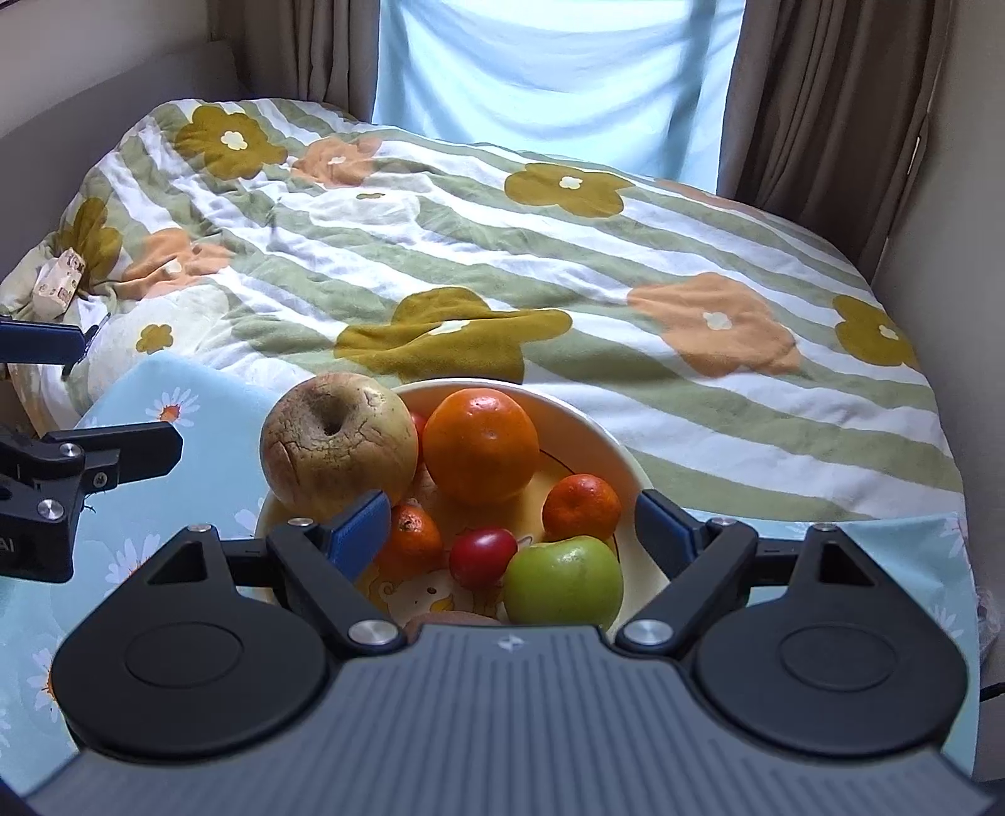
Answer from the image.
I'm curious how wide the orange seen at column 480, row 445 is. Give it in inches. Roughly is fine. 2 inches
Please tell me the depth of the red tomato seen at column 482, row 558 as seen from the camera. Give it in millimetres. 201 millimetres
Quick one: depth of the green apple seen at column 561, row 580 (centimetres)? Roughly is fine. 18 centimetres
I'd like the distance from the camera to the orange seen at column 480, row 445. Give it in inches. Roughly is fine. 9 inches
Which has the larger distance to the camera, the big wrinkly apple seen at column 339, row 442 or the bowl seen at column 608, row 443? the bowl
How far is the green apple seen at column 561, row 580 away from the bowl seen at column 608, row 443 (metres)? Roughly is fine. 0.09 metres
